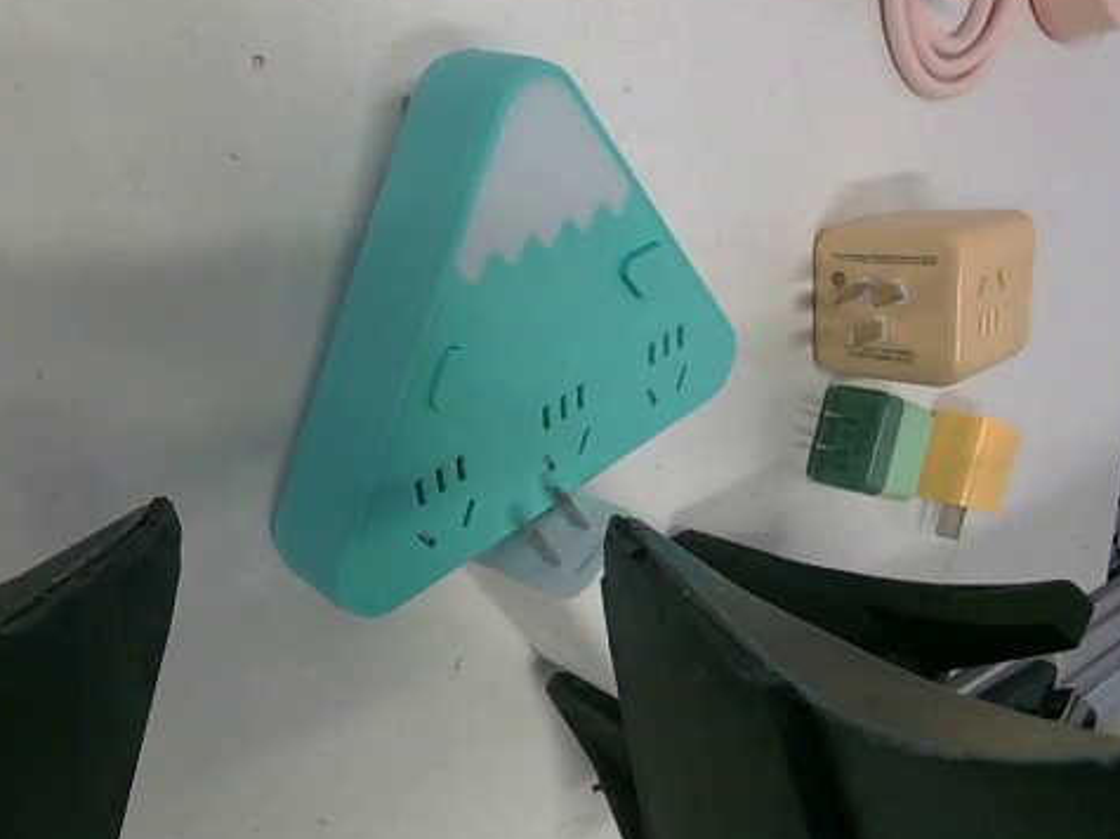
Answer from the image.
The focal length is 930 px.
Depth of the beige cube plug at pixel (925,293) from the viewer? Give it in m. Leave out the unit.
0.321

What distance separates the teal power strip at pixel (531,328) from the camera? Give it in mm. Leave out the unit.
224

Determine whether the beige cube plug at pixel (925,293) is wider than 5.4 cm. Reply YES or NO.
YES

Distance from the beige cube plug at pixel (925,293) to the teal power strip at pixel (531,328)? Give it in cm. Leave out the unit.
18.0

